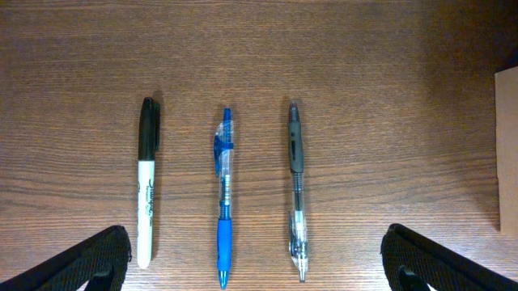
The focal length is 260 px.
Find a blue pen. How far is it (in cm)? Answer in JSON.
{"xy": [223, 141], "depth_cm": 20.8}
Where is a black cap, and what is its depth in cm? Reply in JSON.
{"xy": [150, 113], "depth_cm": 20.8}
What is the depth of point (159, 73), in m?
0.218
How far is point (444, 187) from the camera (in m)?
0.216
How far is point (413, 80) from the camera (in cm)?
21.8
